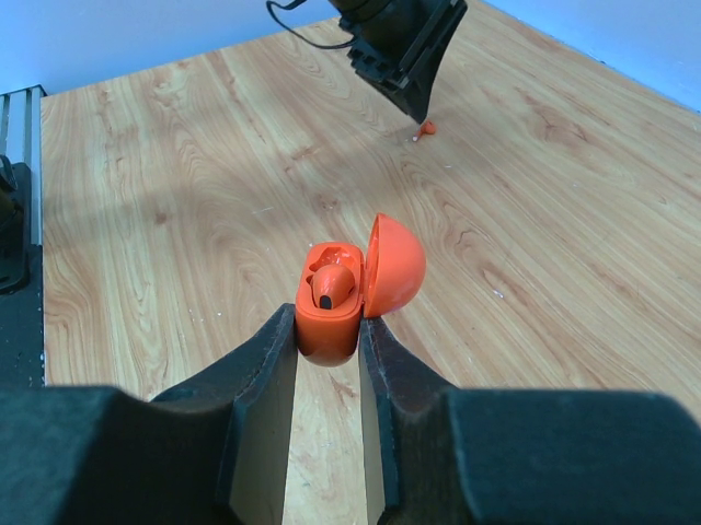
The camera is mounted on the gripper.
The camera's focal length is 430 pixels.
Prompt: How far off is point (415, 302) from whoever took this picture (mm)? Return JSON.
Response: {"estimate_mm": 349}

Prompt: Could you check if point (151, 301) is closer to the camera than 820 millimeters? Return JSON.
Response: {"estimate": true}

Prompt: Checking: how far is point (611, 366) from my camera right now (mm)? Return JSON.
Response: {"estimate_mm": 303}

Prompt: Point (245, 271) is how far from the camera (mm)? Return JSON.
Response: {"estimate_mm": 381}

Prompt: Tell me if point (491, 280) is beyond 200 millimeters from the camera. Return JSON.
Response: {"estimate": true}

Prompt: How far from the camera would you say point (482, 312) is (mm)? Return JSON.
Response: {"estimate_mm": 339}

